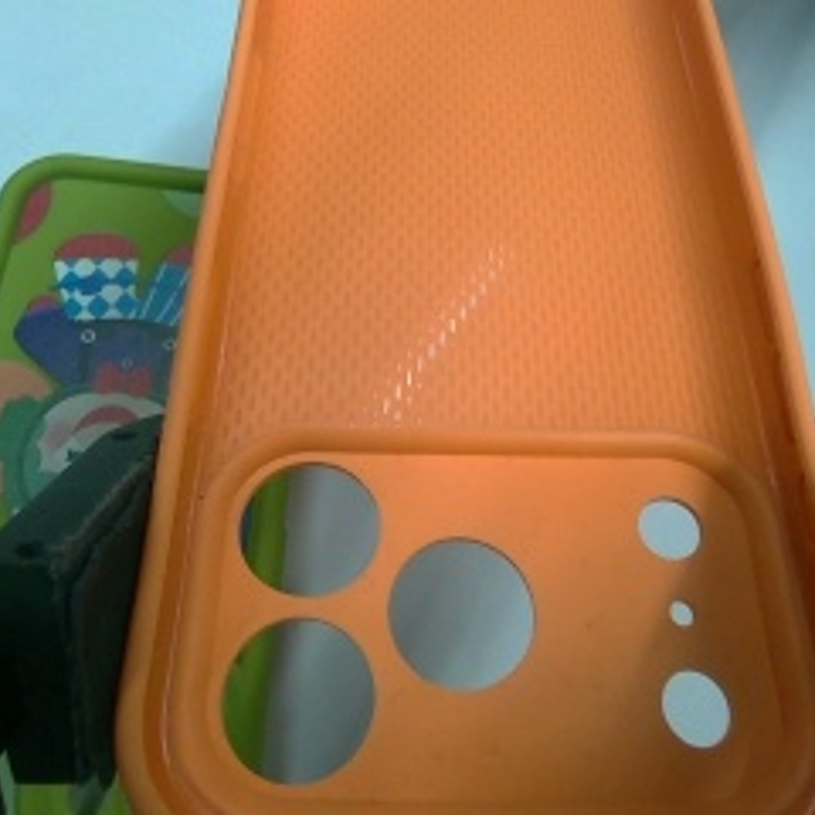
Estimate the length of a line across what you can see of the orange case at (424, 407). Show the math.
True size ≈ 6.8 cm
Edge pixels: (174, 407), (809, 407)
Apparent size = 809 − 174 = 635 px
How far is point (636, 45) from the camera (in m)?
0.114
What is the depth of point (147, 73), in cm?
20.6
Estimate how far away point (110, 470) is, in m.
0.073
